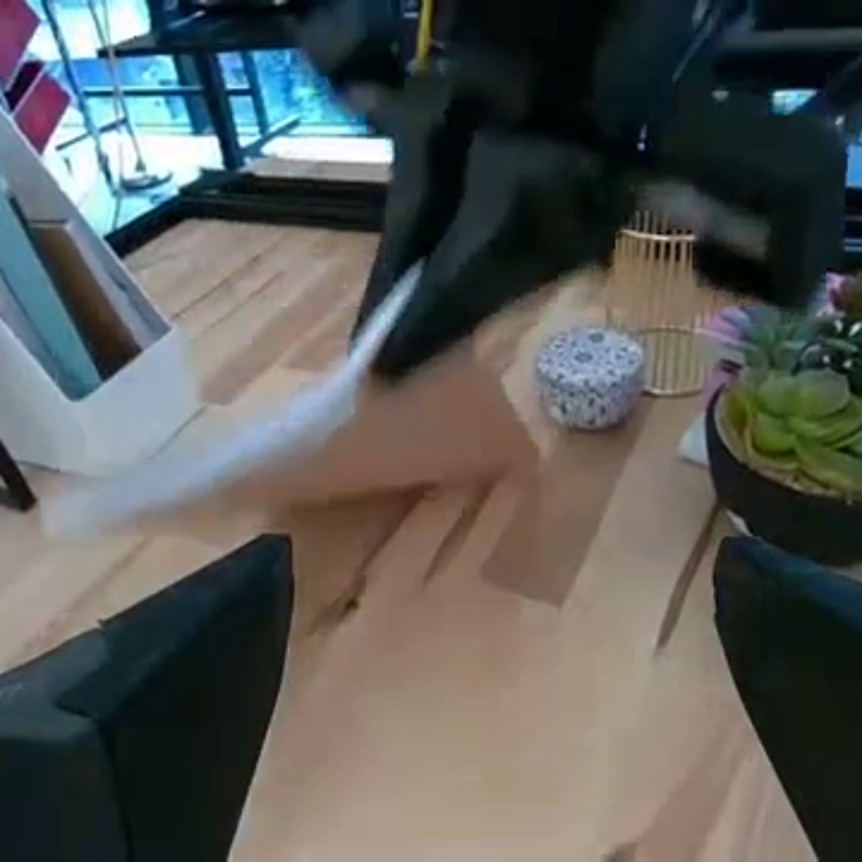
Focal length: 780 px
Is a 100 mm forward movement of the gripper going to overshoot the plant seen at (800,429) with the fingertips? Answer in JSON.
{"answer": false}
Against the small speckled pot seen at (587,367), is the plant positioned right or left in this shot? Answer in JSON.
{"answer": "right"}
